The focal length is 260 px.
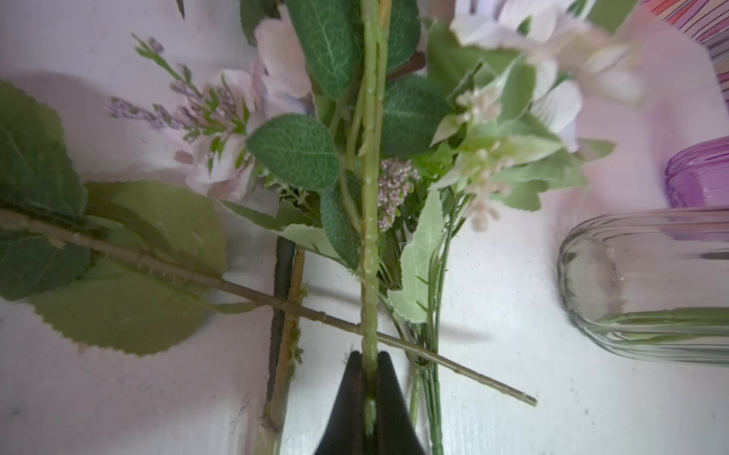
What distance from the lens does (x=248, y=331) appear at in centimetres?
12.6

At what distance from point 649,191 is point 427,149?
0.37 m

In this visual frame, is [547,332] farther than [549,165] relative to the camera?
Yes

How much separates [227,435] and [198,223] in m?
0.09

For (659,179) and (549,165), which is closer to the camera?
(549,165)

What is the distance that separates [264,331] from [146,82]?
133 millimetres

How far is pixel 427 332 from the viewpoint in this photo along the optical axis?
0.14 metres

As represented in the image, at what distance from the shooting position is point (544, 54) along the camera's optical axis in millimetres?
83

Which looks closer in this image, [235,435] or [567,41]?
[567,41]

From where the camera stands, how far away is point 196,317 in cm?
11.5

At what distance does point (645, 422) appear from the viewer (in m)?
0.22

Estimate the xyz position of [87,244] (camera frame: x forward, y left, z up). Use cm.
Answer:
(9.4, 10.3, -0.7)

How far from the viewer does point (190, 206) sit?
11.0cm

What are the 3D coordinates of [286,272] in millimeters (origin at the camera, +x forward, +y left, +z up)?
(123, 39, -22)

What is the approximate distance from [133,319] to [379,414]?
114mm

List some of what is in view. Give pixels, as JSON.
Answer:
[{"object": "thorny green stem", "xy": [370, 237]}]

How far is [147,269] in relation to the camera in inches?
4.10

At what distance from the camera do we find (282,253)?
0.408 ft
